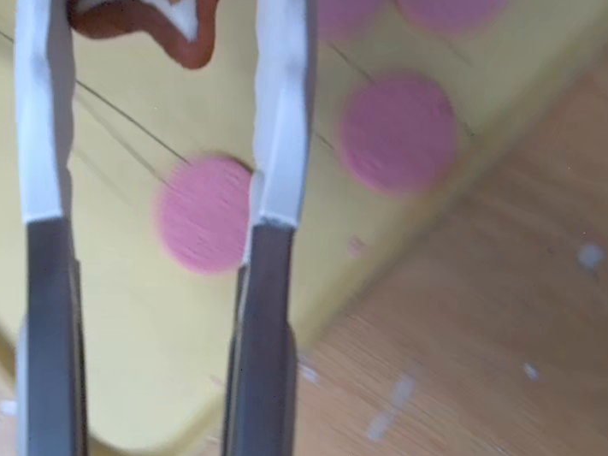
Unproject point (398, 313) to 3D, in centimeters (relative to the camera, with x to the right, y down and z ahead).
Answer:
(3.3, 3.2, 23.7)

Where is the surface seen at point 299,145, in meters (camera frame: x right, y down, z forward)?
(-0.002, -0.012, 0.097)

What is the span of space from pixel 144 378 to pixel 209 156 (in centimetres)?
8.6

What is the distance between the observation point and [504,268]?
24.5cm

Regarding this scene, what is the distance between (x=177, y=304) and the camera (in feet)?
0.728

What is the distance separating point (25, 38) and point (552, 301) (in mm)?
210

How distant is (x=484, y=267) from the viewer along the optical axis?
244 millimetres

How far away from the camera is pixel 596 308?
24.7cm

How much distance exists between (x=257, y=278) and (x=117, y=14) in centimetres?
6.8

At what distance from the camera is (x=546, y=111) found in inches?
10.05

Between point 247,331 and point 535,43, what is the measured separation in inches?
8.30

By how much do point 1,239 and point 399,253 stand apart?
158 mm

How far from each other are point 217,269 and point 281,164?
136 millimetres

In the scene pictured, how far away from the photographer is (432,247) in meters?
0.242

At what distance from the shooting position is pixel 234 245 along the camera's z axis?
8.96 inches

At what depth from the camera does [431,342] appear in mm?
237

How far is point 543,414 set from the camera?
0.239 metres

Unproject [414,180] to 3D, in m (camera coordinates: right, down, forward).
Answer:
(0.038, -0.015, 0.242)
